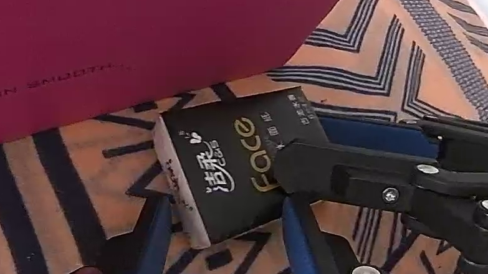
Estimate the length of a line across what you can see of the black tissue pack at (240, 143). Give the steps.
Physical size: about 4.6 cm
Endpoints: (225, 99), (268, 222)
Size in pixels = sqrt((268 - 225)^2 + (222 - 99)^2) = 130 px
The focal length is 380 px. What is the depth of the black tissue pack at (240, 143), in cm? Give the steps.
Distance from the camera = focal length * physical size / size in pixels = 380 * 4.6 / 130 = 13.4 cm
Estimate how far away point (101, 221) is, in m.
0.117
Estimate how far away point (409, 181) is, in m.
0.099
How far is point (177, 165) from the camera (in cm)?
12.2
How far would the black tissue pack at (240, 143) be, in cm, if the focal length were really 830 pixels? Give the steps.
Distance from the camera = focal length * physical size / size in pixels = 830 * 4.6 / 130 = 29.4 cm
